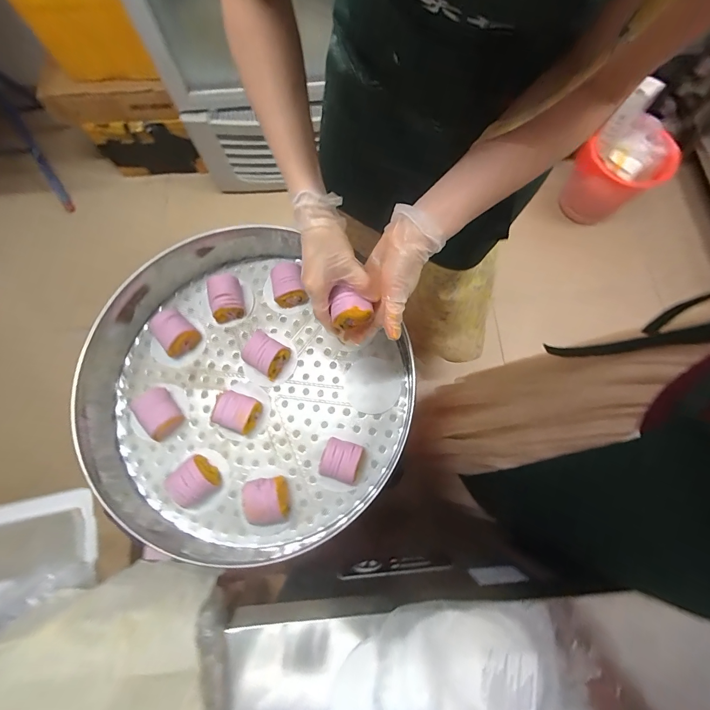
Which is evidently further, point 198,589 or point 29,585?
point 29,585

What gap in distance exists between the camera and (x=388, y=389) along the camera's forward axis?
599mm

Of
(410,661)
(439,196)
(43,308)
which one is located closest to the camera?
(410,661)

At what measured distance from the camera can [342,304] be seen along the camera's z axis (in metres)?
0.419

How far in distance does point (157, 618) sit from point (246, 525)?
0.600 ft

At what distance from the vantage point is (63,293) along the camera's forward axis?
144.2 centimetres

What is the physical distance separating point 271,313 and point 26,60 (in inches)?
52.98

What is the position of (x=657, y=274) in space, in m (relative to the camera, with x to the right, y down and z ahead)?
(1.175, -0.311, 1.351)

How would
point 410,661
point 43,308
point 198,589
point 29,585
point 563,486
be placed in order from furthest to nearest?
1. point 43,308
2. point 29,585
3. point 198,589
4. point 563,486
5. point 410,661

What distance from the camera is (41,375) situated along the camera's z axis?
151.0 centimetres

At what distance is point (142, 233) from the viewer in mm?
1401

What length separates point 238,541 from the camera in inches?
20.93

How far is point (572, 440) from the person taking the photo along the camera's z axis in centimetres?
37.3

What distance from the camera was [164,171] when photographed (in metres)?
1.327

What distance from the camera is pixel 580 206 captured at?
121.6cm

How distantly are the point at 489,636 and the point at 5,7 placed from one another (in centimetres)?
188.9

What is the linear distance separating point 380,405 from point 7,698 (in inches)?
24.94

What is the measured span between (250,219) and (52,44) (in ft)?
2.683

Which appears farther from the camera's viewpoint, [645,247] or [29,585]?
[645,247]

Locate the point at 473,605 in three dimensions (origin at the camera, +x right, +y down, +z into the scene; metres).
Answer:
(0.115, 0.241, 0.335)

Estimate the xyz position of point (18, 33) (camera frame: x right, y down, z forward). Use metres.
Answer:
(-1.048, -1.001, 1.084)

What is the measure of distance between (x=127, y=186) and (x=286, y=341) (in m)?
1.237

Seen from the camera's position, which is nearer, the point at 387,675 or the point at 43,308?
the point at 387,675
